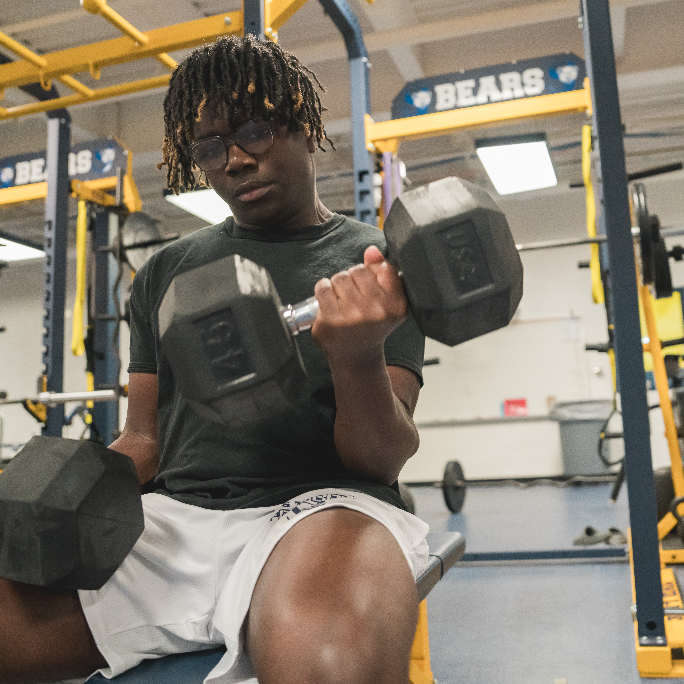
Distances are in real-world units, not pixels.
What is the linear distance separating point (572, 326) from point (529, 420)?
1101 mm

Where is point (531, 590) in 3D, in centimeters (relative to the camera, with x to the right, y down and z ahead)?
(74, 97, 268)

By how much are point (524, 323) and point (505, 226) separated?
22.7ft

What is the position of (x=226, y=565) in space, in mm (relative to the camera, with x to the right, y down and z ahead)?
(-146, 283, 871)

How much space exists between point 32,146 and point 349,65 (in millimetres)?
4459

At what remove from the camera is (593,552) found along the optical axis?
3.12 metres

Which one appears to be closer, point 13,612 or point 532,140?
point 13,612

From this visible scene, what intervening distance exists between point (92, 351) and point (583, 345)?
5.06 m

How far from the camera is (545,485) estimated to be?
7.18 meters

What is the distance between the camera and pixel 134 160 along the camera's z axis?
244 inches

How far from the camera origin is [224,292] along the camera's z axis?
688 millimetres

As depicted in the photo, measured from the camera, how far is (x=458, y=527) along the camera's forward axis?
434cm

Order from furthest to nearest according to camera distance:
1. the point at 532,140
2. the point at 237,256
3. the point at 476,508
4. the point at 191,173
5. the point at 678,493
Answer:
the point at 476,508, the point at 532,140, the point at 678,493, the point at 191,173, the point at 237,256

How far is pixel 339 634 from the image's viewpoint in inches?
24.3

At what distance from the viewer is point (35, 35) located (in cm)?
527

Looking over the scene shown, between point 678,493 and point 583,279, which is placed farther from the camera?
point 583,279

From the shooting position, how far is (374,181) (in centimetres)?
315

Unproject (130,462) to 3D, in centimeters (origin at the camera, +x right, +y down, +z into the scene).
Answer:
(-30, 17, 96)

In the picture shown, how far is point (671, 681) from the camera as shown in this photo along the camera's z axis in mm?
1693

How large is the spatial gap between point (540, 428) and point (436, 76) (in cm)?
472

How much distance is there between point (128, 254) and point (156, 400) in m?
3.10

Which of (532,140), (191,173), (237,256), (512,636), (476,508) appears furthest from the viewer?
(476,508)

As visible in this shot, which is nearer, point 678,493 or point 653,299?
point 678,493
